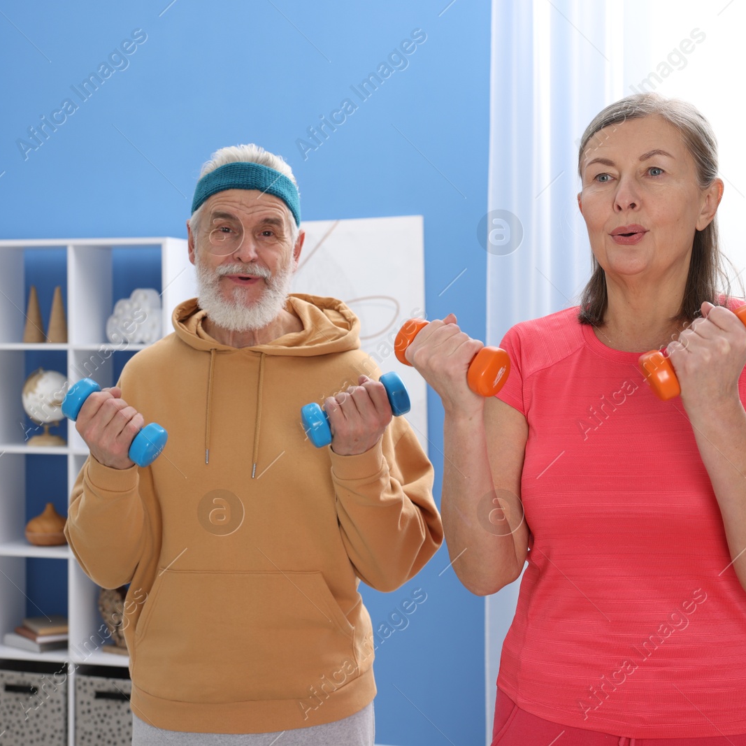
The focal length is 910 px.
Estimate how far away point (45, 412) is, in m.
3.170
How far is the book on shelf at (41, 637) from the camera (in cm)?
313.9
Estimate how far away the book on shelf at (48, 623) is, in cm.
318.0
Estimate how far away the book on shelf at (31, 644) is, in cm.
315.8
